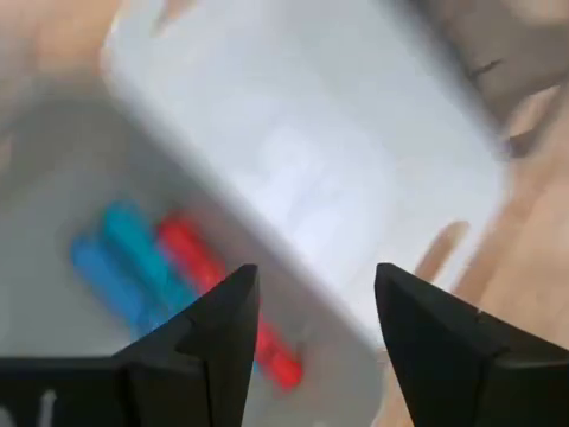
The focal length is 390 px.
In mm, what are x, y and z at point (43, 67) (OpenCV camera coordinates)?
(-125, -76, 198)

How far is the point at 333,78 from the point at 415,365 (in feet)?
0.70

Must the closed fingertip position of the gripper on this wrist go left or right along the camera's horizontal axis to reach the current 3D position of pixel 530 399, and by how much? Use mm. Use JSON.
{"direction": "right", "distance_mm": 21}

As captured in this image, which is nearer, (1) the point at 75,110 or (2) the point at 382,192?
(1) the point at 75,110

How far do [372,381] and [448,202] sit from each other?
0.394 feet

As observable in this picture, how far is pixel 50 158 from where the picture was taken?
0.19 m

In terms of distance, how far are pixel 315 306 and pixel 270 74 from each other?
15.3cm

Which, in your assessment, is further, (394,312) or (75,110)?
(75,110)

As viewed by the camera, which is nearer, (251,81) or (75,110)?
(75,110)

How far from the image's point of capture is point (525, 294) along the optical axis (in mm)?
345

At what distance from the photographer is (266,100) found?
247 mm

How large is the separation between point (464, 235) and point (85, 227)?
207 mm

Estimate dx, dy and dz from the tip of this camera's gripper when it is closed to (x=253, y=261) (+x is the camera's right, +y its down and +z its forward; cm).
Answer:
(-2.5, 0.3, 7.6)

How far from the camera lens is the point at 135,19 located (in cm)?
14.5

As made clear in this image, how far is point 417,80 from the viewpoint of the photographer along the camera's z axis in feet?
0.71

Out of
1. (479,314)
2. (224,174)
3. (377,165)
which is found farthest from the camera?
(377,165)

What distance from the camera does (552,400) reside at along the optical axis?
45mm

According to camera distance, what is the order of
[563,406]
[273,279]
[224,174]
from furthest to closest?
[224,174], [273,279], [563,406]

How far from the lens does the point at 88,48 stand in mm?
209

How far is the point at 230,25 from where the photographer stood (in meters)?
0.24

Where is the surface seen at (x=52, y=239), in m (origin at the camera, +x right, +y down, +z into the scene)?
(-0.114, 0.013, 0.188)

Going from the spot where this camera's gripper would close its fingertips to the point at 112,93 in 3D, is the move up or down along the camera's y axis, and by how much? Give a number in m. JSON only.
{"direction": "up", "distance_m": 0.064}

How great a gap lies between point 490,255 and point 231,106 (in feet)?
0.82

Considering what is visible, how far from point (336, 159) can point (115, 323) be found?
16.9 centimetres

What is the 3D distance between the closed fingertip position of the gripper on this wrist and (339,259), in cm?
15.0

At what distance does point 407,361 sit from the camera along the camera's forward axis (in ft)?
0.28

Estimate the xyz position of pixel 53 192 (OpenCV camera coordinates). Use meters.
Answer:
(-0.114, -0.010, 0.188)
